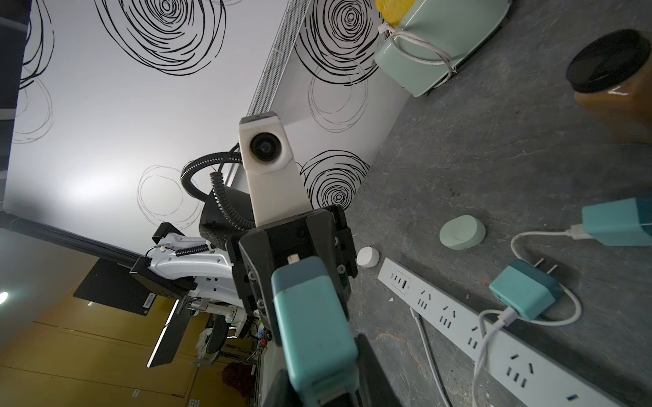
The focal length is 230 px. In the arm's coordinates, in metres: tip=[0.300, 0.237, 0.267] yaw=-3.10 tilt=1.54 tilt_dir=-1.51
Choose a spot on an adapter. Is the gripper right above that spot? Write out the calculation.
Adapter: pixel (310, 317)
Spot straight below the gripper: (326, 332)
Gap right in the image ~ 0.003 m
Gap up in the image ~ -0.003 m
Image right, in the arm's axes = (cos(yaw), sin(yaw)) = (cos(-3.10), sin(-3.10)) = (-0.999, -0.042)
Image up, in the arm's axes = (-sin(yaw), cos(yaw)) = (0.042, -0.999)
Move = gap right * image right + gap up * image up = 0.003 * (-0.999, -0.042) + (-0.003) * (0.042, -0.999) = (-0.003, 0.003) m
New position = tip + move = (0.300, 0.237) + (-0.003, 0.003) = (0.297, 0.240) m
Distance to move = sqrt((-0.003)**2 + 0.003**2) = 0.004 m
Lined up (within 0.02 m)? 0.004 < 0.02, so yes
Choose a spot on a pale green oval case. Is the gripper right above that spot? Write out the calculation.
Pale green oval case: pixel (462, 233)
Spot straight below the gripper: (326, 332)
Gap right in the image ~ 0.099 m
Gap up in the image ~ 0.234 m
Image right, in the arm's axes = (cos(yaw), sin(yaw)) = (cos(-3.10), sin(-3.10)) = (-0.999, -0.042)
Image up, in the arm's axes = (-sin(yaw), cos(yaw)) = (0.042, -0.999)
Move = gap right * image right + gap up * image up = 0.099 * (-0.999, -0.042) + 0.234 * (0.042, -0.999) = (-0.089, -0.238) m
New position = tip + move = (0.300, 0.237) + (-0.089, -0.238) = (0.211, -0.001) m
Distance to move = sqrt((-0.089)**2 + (-0.238)**2) = 0.254 m
Lined up (within 0.02 m)? 0.254 >= 0.02, so no
